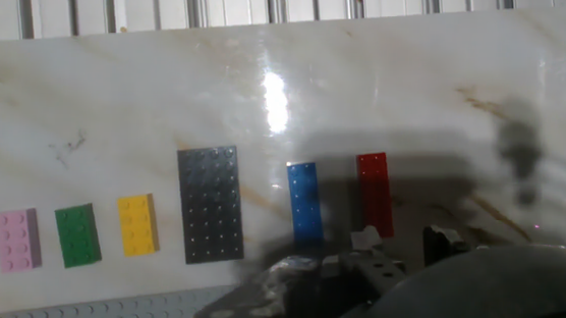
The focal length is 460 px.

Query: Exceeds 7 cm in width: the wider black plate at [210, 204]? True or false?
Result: False.
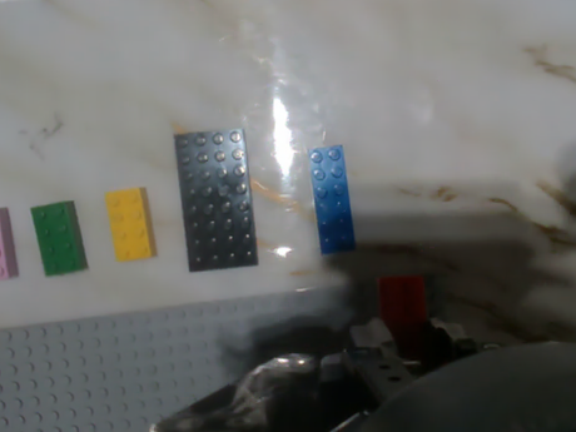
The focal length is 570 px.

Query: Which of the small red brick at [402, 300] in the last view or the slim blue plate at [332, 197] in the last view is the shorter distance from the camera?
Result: small red brick
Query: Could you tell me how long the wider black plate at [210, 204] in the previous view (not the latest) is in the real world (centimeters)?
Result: 6.4
